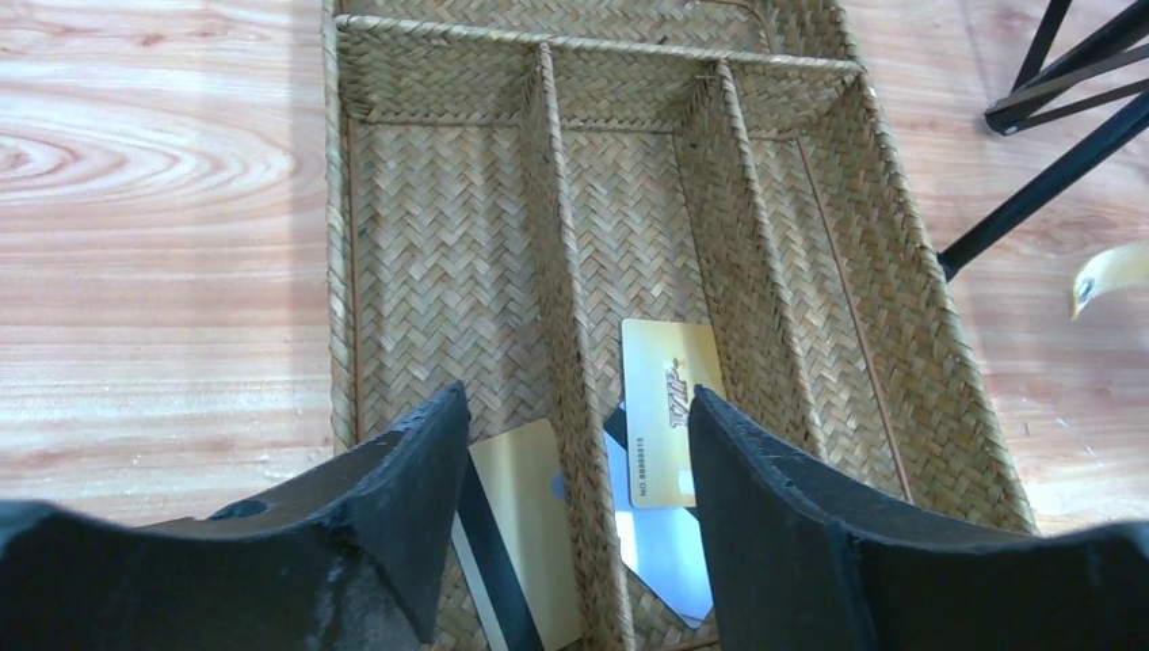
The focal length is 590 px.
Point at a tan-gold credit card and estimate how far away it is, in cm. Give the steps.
Pixel: (668, 349)
Edges: (673, 323), (673, 506)
Size in the image = 506 - 323 = 183 px
Real size ≈ 8.4 cm
Distance from the camera = focal length × real size / size in the image = 590 × 8.4 / 183 = 27.1 cm
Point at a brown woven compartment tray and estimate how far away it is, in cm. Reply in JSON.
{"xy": [588, 182], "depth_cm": 29.6}
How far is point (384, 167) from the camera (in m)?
0.272
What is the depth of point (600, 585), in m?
0.198
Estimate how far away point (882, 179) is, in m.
0.283
